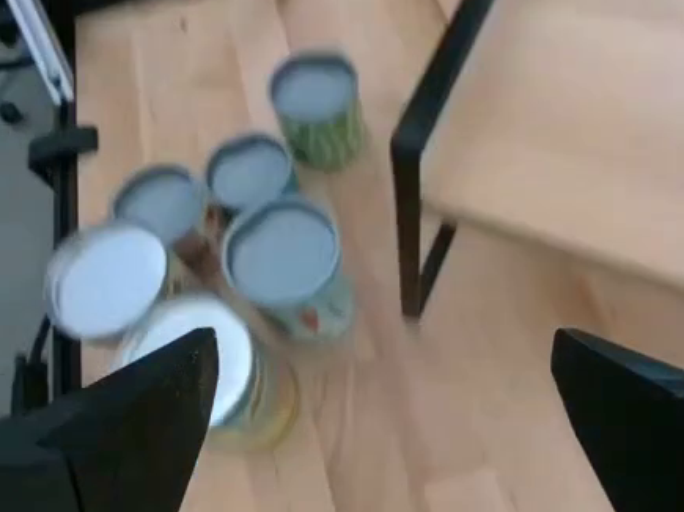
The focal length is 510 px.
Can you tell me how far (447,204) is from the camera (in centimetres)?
19.7

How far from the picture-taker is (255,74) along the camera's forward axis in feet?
1.453

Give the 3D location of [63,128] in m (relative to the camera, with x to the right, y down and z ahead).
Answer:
(-0.244, -0.113, 0.447)

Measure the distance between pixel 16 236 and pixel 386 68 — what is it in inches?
55.11

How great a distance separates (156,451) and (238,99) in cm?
39.6

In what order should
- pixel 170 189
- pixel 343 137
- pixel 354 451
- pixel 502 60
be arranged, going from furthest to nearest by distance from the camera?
1. pixel 343 137
2. pixel 170 189
3. pixel 354 451
4. pixel 502 60

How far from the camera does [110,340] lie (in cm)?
25.6

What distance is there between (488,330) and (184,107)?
1.016ft

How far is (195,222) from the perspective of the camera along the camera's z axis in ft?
1.064

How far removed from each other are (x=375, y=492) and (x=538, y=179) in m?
0.200

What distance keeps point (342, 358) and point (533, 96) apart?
0.637 ft

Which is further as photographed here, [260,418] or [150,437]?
[260,418]

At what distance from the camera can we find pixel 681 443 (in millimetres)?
72

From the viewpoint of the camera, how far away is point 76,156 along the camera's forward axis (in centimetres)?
43.1

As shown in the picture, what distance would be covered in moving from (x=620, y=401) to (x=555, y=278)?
263 mm

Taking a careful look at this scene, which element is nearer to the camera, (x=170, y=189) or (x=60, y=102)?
(x=170, y=189)

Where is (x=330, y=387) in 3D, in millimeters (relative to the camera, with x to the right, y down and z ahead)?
(-7, 83, 322)

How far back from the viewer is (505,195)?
0.646ft

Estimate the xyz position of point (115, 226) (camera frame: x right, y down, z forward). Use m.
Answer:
(-0.125, -0.016, 0.281)

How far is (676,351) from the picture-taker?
0.301 m

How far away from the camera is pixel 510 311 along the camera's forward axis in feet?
1.070

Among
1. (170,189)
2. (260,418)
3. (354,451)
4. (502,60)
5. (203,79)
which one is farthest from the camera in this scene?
(203,79)

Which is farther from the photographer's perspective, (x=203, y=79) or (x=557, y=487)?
(x=203, y=79)
